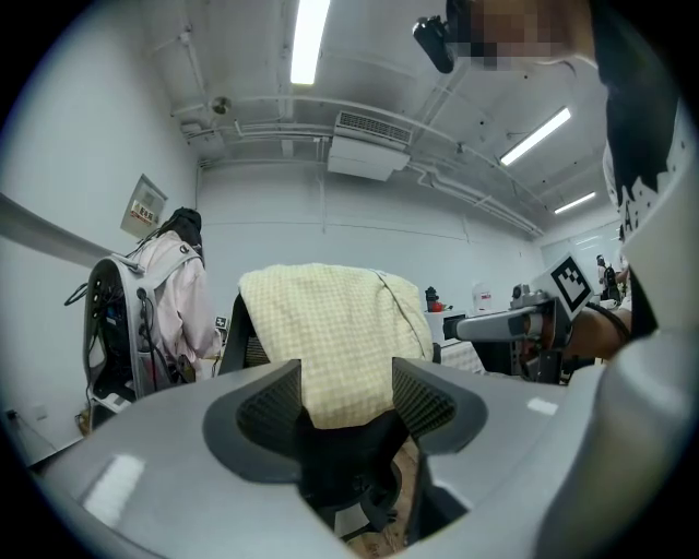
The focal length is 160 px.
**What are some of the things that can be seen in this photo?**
Chair, checkered cloth, gripper jaws, people, ceiling lights, black-and-white marker, wall picture

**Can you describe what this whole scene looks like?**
It is an indoor room with white walls, exposed pipes on the ceiling and long strip lights. A chair with a checkered cloth over it stands in front of the open gripper. A person wearing a backpack-like rig is on the left, and someone else is partly visible on the right.

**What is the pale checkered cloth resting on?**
It is draped over the back of a chair.

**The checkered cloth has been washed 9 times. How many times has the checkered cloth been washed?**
9 times

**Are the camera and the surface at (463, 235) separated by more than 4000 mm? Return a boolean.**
False

